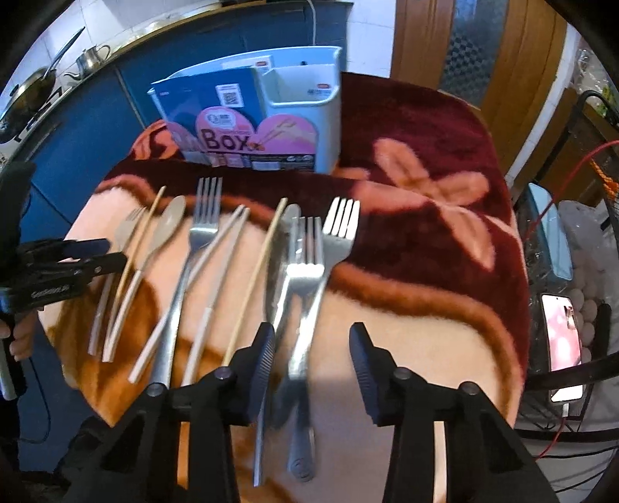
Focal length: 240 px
Query: Figure out whether point x=337, y=318 or point x=386, y=212 is nearer the camera.
Result: point x=337, y=318
Query: Find the depth of point x=289, y=216. I need it in m.
Result: about 0.185 m
Query: I want to know how far point x=186, y=170 is from the camera. I need it in m.
Result: about 0.230 m
Query: Please tell me the depth of point x=412, y=220 as seen from the camera. I need it in m.
Result: about 0.180 m
Query: is point x=490, y=307 more distant from the lens than point x=329, y=79
Result: no
Query: What's the 3D distance point x=186, y=170 to point x=386, y=212? I need it in m.
Result: about 0.221 m
Query: Length of the straight line joining point x=329, y=79 and point x=289, y=216? I need it in m.
Result: about 0.137 m
